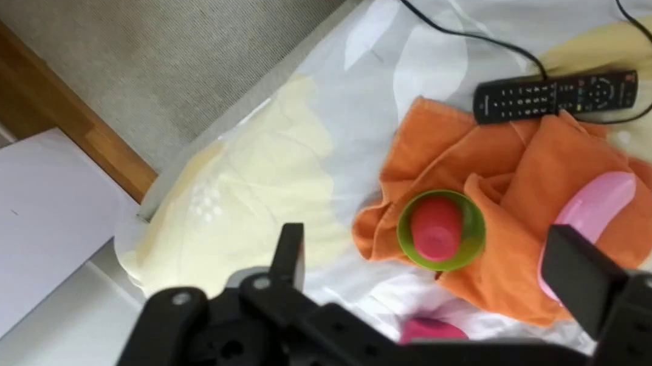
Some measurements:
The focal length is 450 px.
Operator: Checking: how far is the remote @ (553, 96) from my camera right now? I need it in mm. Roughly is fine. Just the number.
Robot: 584
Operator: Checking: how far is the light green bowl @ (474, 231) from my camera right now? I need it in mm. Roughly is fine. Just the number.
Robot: 620
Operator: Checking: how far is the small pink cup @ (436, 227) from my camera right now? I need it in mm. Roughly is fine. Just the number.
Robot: 571
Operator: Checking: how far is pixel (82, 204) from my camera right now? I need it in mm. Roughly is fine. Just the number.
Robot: 1251
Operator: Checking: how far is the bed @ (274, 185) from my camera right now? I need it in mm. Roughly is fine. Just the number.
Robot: 651
